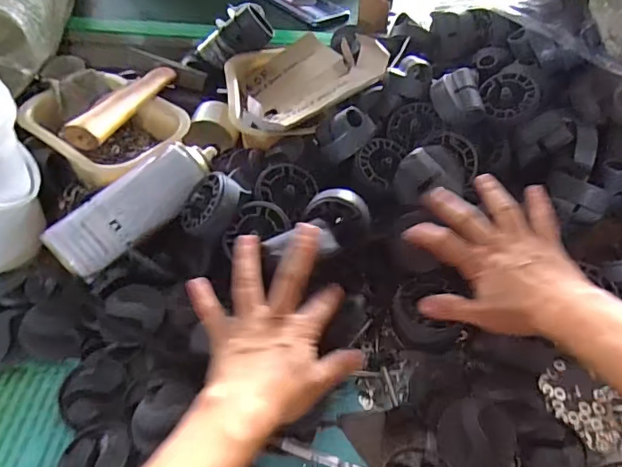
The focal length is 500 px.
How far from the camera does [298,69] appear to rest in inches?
27.05

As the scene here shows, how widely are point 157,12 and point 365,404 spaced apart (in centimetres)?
77.4

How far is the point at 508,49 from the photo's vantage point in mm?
592

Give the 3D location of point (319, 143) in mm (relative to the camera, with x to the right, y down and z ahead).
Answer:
(9, -101, 564)

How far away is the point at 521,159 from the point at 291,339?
1.101 ft

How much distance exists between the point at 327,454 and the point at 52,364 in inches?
10.03

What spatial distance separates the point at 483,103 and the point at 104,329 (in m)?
0.441

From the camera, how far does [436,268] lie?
47.1cm

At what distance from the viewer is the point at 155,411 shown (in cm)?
39.0

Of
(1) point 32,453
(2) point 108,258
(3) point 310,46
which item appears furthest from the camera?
(3) point 310,46

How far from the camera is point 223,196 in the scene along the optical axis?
1.533 feet

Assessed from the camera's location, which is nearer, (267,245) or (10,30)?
(267,245)

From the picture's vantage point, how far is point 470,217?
1.436ft

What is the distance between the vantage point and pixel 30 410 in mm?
419

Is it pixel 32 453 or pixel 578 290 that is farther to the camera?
pixel 32 453

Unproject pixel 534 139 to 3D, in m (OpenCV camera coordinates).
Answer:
(0.244, -0.102, 0.536)

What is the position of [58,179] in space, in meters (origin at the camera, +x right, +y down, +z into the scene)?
(-0.286, -0.061, 0.573)

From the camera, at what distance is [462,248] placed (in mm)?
427

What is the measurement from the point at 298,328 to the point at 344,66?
15.27 inches

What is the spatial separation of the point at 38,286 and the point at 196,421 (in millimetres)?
264

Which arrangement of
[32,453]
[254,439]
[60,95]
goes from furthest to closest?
[60,95]
[32,453]
[254,439]

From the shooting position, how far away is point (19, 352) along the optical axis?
44.2 centimetres

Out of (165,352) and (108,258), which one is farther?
(108,258)
